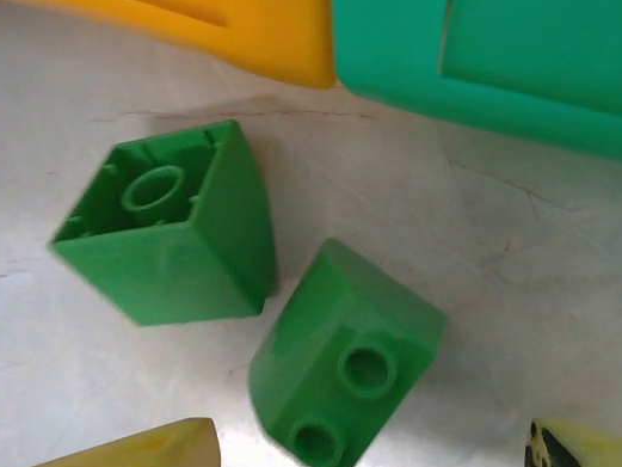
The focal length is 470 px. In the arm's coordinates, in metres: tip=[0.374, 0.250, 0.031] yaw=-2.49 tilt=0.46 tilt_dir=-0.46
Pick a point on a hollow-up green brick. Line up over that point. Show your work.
Hollow-up green brick: pixel (167, 235)
Where the gripper would land: (372, 443)
Offset right in the image ≈ -0.034 m
Offset up in the image ≈ 0.041 m
Image right, in the arm's axes = (cos(yaw), sin(yaw)) = (cos(-2.49), sin(-2.49)) = (-0.795, -0.606)
Image up, in the arm's axes = (-sin(yaw), cos(yaw)) = (0.606, -0.795)
Move = offset right × image right + offset up × image up = -0.034 × (-0.795, -0.606) + 0.041 × (0.606, -0.795) = (0.052, -0.012) m
New position = tip + move = (0.374, 0.250) + (0.052, -0.012) = (0.426, 0.238) m
Distance to move = √(0.052² + (-0.012)²) = 0.053 m
Lined up to begin with (within 0.02 m)? 0.053 ≥ 0.02, so no
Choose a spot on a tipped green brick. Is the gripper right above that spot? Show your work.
Tipped green brick: pixel (346, 361)
Where the gripper would land: (372, 443)
Offset right in the image ≈ 0.000 m
Offset up in the image ≈ 0.020 m
Image right, in the arm's axes = (cos(yaw), sin(yaw)) = (cos(-2.49), sin(-2.49)) = (-0.795, -0.606)
Image up, in the arm's axes = (-sin(yaw), cos(yaw)) = (0.606, -0.795)
Move = offset right × image right + offset up × image up = 0.000 × (-0.795, -0.606) + 0.020 × (0.606, -0.795) = (0.012, -0.016) m
New position = tip + move = (0.374, 0.250) + (0.012, -0.016) = (0.386, 0.234) m
Distance to move = √(0.012² + (-0.016)²) = 0.02000 m
Lined up (within 0.02 m)? 0.02000 ≥ 0.02, so no
